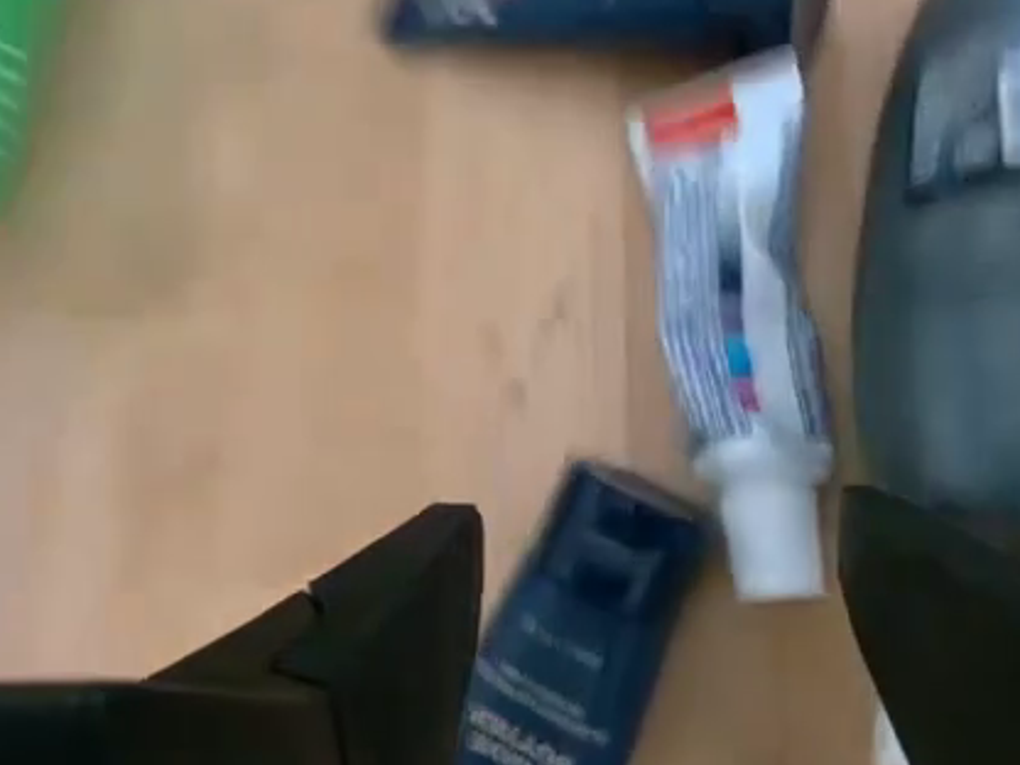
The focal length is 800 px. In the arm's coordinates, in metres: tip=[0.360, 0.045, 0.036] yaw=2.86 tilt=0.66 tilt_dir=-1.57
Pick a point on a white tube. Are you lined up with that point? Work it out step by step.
White tube: at (736, 317)
Going straight down, the gripper lands at: (678, 533)
Offset right in the picture ~ 0.012 m
Offset up in the picture ~ 0.031 m
Picture right, in the arm's axes = (cos(yaw), sin(yaw)) = (cos(2.86), sin(2.86)) = (-0.961, 0.278)
Picture up, in the arm's axes = (-sin(yaw), cos(yaw)) = (-0.278, -0.961)
Move = offset right * picture right + offset up * picture up = 0.012 * (-0.961, 0.278) + 0.031 * (-0.278, -0.961) = (-0.020, -0.026) m
Target = tip + move = (0.360, 0.045) + (-0.020, -0.026) = (0.340, 0.019) m
Length of the move = sqrt((-0.020)**2 + (-0.026)**2) = 0.033 m
Lined up (within 0.02 m)? 0.033 >= 0.02, so no
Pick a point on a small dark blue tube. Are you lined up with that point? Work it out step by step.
Small dark blue tube: at (577, 638)
Going straight down, the gripper lands at: (678, 533)
Offset right in the picture ~ -0.018 m
Offset up in the picture ~ -0.018 m
Picture right, in the arm's axes = (cos(yaw), sin(yaw)) = (cos(2.86), sin(2.86)) = (-0.961, 0.278)
Picture up, in the arm's axes = (-sin(yaw), cos(yaw)) = (-0.278, -0.961)
Move = offset right * picture right + offset up * picture up = -0.018 * (-0.961, 0.278) + (-0.018) * (-0.278, -0.961) = (0.022, 0.012) m
Target = tip + move = (0.360, 0.045) + (0.022, 0.012) = (0.382, 0.057) m
Length of the move = sqrt(0.022**2 + 0.012**2) = 0.025 m
Lined up (within 0.02 m)? 0.025 >= 0.02, so no
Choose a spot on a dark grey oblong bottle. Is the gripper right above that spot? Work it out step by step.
Dark grey oblong bottle: at (1008, 295)
Going straight down, the gripper lands at: (678, 533)
Offset right in the picture ~ 0.049 m
Offset up in the picture ~ 0.028 m
Picture right, in the arm's axes = (cos(yaw), sin(yaw)) = (cos(2.86), sin(2.86)) = (-0.961, 0.278)
Picture up, in the arm's axes = (-sin(yaw), cos(yaw)) = (-0.278, -0.961)
Move = offset right * picture right + offset up * picture up = 0.049 * (-0.961, 0.278) + 0.028 * (-0.278, -0.961) = (-0.055, -0.013) m
Target = tip + move = (0.360, 0.045) + (-0.055, -0.013) = (0.305, 0.032) m
Length of the move = sqrt((-0.055)**2 + (-0.013)**2) = 0.057 m
Lined up (within 0.02 m)? 0.057 >= 0.02, so no
